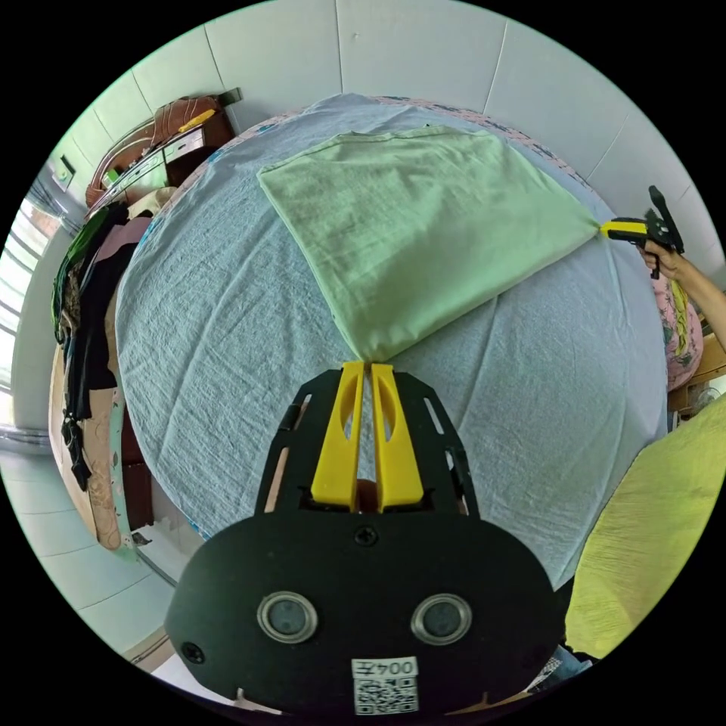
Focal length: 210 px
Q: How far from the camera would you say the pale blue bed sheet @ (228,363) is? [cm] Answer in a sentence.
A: From where the picture was taken, the pale blue bed sheet @ (228,363) is about 17.2 cm away.
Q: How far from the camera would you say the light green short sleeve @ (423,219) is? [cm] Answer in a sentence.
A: From where the picture was taken, the light green short sleeve @ (423,219) is about 18.5 cm away.
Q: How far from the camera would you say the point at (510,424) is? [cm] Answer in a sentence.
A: From where the picture was taken, the point at (510,424) is about 15.9 cm away.
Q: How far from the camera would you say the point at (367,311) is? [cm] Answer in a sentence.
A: From where the picture was taken, the point at (367,311) is about 15.6 cm away.
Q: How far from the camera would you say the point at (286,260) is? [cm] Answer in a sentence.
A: From where the picture was taken, the point at (286,260) is about 19.0 cm away.
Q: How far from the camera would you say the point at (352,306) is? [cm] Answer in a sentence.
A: From where the picture was taken, the point at (352,306) is about 15.5 cm away.
